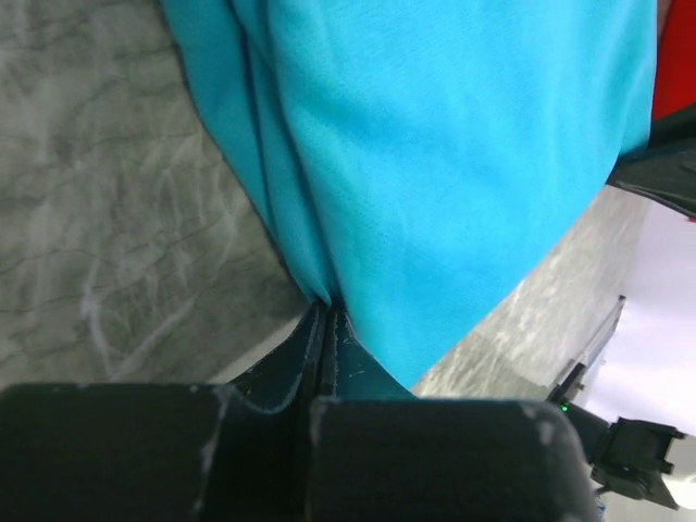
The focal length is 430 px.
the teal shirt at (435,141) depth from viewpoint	14 centimetres
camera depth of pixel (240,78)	11 centimetres
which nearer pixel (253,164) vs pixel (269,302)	pixel (253,164)
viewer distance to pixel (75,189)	9 centimetres
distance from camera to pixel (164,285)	12 centimetres
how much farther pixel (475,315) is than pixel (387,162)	5 centimetres
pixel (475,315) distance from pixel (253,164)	12 centimetres
